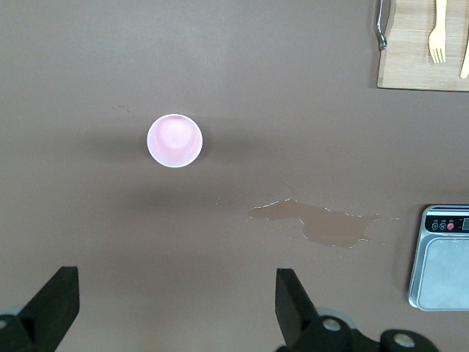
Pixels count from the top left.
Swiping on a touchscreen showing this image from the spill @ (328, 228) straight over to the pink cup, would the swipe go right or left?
Left.

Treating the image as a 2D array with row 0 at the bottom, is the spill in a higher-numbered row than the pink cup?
No.

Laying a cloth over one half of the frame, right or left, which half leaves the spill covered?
Right.

